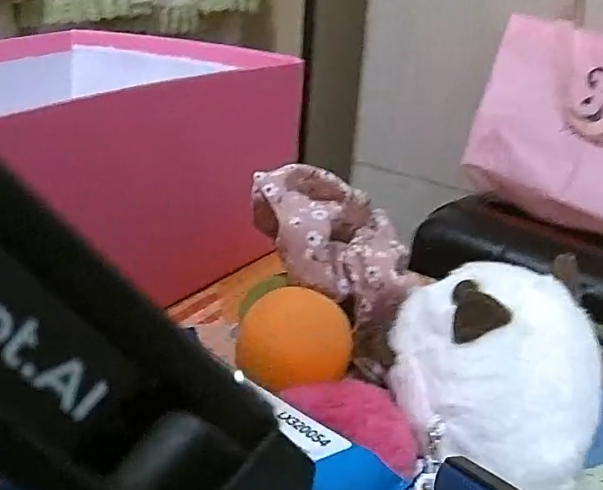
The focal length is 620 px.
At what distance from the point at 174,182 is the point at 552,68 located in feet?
2.29

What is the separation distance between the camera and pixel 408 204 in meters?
1.07

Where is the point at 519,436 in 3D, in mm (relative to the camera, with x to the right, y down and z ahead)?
(69, 57, 180)

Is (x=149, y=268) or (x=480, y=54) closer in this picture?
(x=149, y=268)

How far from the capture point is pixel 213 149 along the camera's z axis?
0.964 feet

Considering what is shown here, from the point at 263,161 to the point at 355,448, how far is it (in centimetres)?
21.8

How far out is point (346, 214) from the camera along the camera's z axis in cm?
24.9

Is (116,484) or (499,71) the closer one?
(116,484)

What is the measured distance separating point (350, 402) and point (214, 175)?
0.15m

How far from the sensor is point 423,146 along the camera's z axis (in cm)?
102.6

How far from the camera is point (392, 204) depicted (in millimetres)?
1087

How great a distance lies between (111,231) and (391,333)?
12.0 centimetres

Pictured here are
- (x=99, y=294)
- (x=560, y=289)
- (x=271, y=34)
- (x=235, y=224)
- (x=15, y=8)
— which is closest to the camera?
(x=99, y=294)

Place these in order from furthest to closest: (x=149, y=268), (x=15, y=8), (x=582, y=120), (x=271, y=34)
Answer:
(x=271, y=34) → (x=15, y=8) → (x=582, y=120) → (x=149, y=268)

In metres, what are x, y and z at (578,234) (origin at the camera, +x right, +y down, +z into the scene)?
(0.383, -0.023, 0.814)

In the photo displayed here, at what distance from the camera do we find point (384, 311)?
0.758ft

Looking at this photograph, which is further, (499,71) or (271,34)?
(271,34)

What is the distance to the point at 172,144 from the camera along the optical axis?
0.27 m

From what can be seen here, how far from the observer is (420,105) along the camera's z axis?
1.00m

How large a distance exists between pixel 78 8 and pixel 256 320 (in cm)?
88.0

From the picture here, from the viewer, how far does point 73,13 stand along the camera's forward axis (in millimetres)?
919

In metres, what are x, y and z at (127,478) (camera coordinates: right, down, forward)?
(-0.014, 0.019, 0.048)
